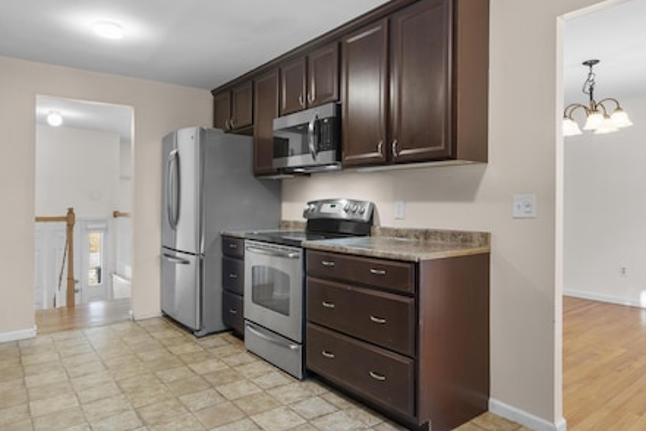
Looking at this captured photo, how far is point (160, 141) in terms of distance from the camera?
4.26m

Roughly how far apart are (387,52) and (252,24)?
95 centimetres

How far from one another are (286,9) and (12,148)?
2.53 meters

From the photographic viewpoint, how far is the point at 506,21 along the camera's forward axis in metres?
2.33

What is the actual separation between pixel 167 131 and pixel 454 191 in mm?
2924

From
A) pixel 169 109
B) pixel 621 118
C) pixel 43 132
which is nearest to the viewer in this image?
pixel 621 118

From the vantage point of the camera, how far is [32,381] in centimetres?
275

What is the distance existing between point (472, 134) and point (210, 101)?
307 centimetres

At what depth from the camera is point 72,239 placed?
6.34m

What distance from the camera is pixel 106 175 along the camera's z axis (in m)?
7.03

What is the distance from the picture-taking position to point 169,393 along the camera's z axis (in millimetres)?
2585

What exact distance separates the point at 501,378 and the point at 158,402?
1.85 meters

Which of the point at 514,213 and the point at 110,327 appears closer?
the point at 514,213

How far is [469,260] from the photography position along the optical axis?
2.29 metres

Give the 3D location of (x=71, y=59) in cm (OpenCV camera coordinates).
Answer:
(-202, -125, 356)

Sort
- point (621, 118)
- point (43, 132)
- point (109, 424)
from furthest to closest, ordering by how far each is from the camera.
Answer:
point (43, 132), point (621, 118), point (109, 424)

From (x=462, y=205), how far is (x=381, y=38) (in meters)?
1.08

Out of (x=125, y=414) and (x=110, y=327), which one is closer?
(x=125, y=414)

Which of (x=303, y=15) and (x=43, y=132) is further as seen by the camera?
(x=43, y=132)

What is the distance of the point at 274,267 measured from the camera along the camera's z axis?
298 cm

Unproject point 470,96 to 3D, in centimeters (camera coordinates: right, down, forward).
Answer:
(77, -62, 231)

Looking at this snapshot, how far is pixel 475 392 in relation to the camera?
2.33 m

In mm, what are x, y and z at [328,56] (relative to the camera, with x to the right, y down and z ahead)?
(40, -1086, 3031)
